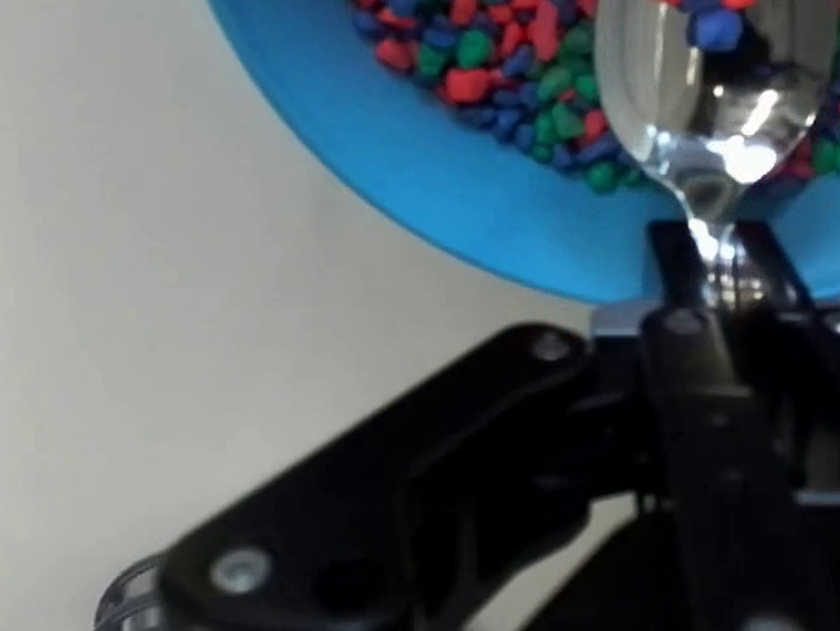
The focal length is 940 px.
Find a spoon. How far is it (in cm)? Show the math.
Position in the image: (713, 113)
Edge pixels: (595, 65), (826, 85)
Size in pixels = √((826 − 595)² + (85 − 65)²) = 232 px
Real size ≈ 4.0 cm
Distance = focal length × real size / size in pixels = 940 × 4.0 / 232 = 16.2 cm
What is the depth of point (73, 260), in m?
0.286
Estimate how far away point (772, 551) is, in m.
0.077
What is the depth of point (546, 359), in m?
0.117
